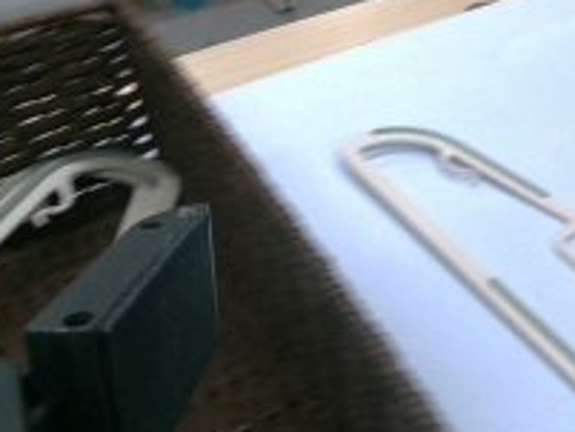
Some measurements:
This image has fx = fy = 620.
As seen in the photo, which lies farther from the camera: the surface at <230, 201> or the surface at <15, 198>? Answer: surface at <15, 198>
How far would I have to move to get from the surface at <401, 144> to the surface at <230, 201> in a straight line in centimetres? Number only. Answer: 18.0
how far is it the surface at <164, 424> to the surface at <27, 381>
I need it in centimetres. Number only. Answer: 1.9
